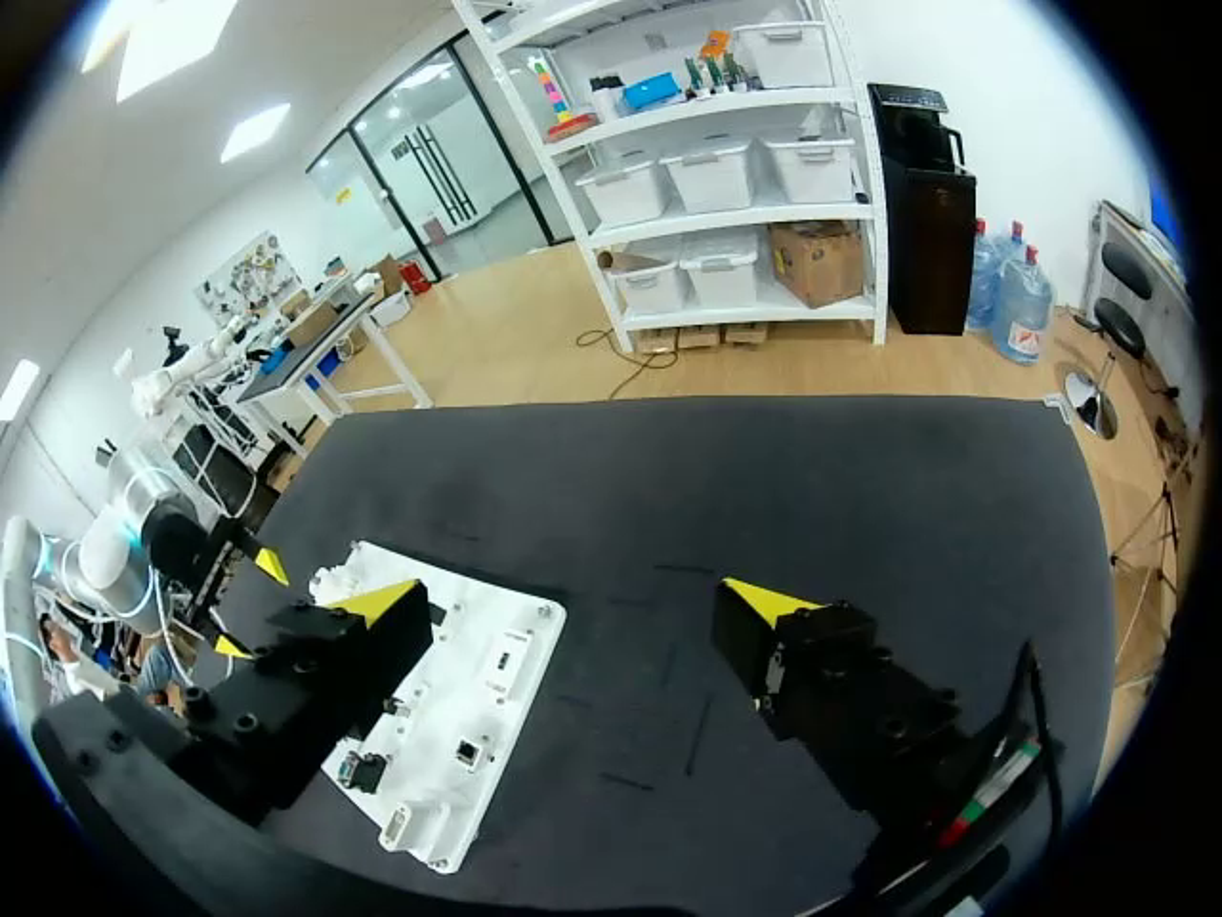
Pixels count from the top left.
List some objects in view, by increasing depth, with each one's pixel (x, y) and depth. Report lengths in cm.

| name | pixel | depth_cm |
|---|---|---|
| white plastic panel | [451, 736] | 23.8 |
| white plastic bin | [812, 169] | 85.3 |
| white plastic bin | [713, 172] | 101.8 |
| white metal shelf | [768, 207] | 103.3 |
| cardboard box | [820, 262] | 111.7 |
| white plastic bin | [631, 188] | 119.2 |
| white plastic bin | [720, 264] | 129.9 |
| white metal shelf | [776, 302] | 134.1 |
| cardboard box | [736, 333] | 146.0 |
| white plastic bin | [661, 289] | 148.1 |
| cardboard box | [321, 319] | 154.5 |
| cardboard box | [694, 337] | 155.1 |
| cardboard box | [650, 341] | 169.5 |
| cardboard box | [298, 302] | 259.6 |
| cardboard box | [388, 268] | 334.4 |

